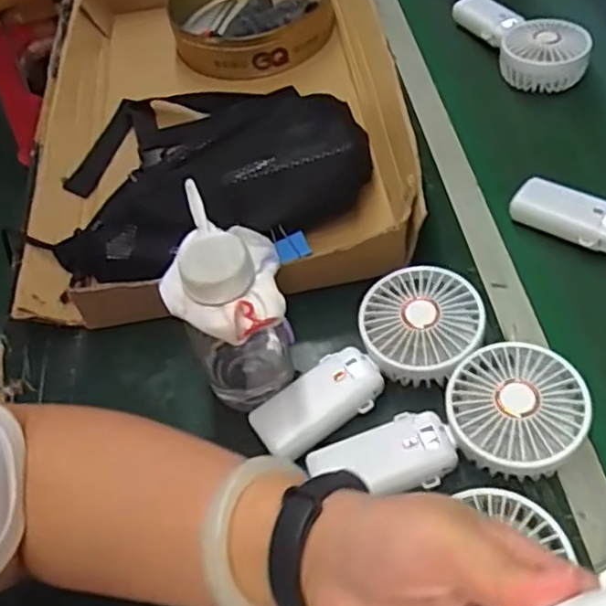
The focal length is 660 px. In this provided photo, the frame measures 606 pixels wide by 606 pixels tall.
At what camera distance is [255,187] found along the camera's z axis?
0.563 meters

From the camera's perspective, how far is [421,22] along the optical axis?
80.0 cm

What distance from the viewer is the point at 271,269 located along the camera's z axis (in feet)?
1.372

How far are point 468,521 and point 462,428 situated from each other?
0.174 m

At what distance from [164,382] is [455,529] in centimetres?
31.3

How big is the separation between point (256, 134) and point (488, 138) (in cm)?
34.4

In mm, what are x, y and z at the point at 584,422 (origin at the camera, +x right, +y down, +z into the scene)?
(174, 74, 411)

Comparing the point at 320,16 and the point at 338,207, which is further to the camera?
the point at 320,16

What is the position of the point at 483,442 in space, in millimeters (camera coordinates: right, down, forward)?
(114, 88, 422)

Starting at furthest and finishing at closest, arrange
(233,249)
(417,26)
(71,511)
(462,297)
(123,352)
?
(417,26)
(123,352)
(462,297)
(233,249)
(71,511)

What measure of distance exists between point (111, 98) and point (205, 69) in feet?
0.519

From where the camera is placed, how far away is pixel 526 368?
450 millimetres

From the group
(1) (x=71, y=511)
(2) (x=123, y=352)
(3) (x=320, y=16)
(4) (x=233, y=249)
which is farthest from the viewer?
(3) (x=320, y=16)

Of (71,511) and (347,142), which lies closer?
(71,511)

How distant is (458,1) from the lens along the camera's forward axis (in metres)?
0.768

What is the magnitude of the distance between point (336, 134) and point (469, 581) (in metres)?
0.432

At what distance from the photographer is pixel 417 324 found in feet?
1.551

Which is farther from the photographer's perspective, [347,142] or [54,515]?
[347,142]

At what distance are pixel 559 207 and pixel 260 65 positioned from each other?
1.161 feet

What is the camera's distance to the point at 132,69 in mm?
847

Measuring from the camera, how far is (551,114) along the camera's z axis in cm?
76.4

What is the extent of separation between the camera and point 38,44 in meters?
1.357

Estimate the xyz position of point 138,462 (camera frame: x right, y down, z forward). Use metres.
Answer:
(-0.083, 0.081, 0.339)
